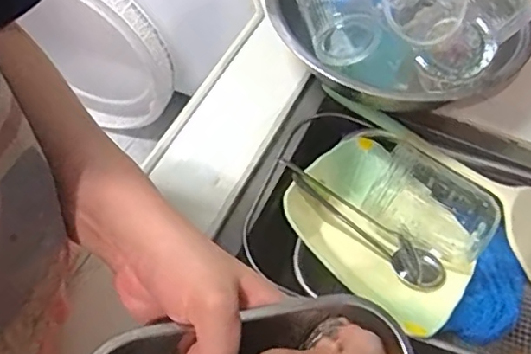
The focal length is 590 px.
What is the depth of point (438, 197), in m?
0.56
